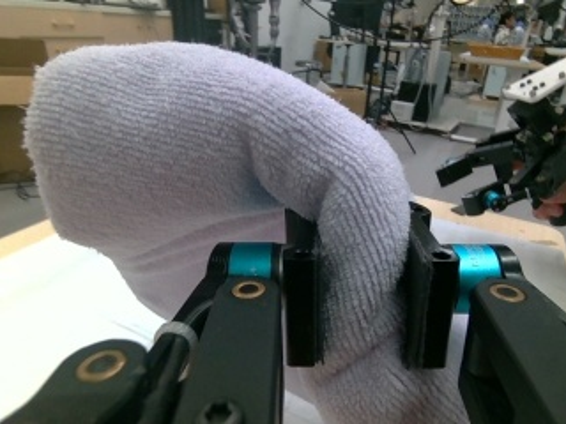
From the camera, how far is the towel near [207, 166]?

8.8 centimeters

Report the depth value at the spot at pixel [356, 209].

8.1 centimeters

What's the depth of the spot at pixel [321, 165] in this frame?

8.3 centimeters

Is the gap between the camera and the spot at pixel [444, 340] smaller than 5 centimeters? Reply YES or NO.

NO

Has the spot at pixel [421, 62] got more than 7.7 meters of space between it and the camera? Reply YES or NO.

NO

